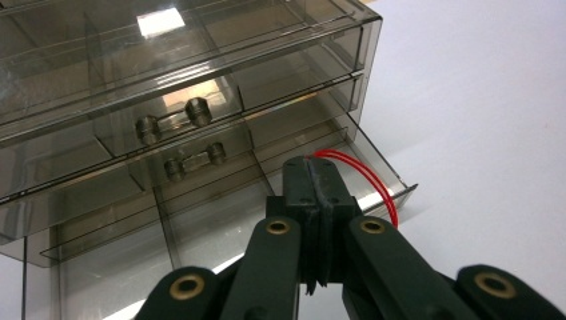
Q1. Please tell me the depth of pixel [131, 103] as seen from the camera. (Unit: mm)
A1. 129 mm

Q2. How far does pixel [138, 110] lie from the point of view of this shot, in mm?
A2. 134 mm

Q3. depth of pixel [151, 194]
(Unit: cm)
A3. 21.1 cm

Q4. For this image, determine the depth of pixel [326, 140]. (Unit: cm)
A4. 23.0 cm

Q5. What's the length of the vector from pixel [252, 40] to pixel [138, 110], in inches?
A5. 2.6 in

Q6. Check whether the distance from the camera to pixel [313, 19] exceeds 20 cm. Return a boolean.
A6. false

